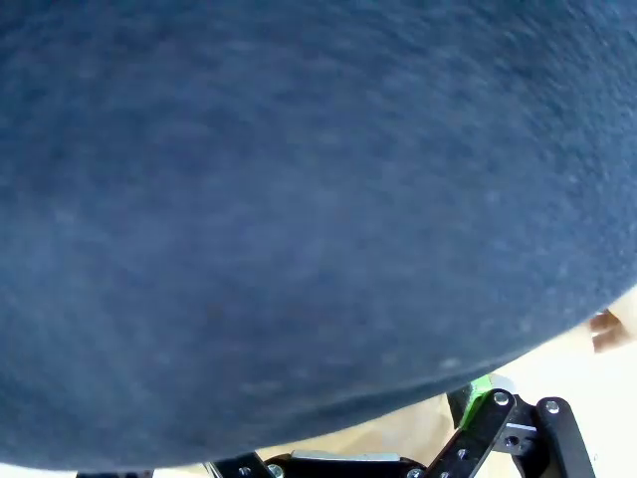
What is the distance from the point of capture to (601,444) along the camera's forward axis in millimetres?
192
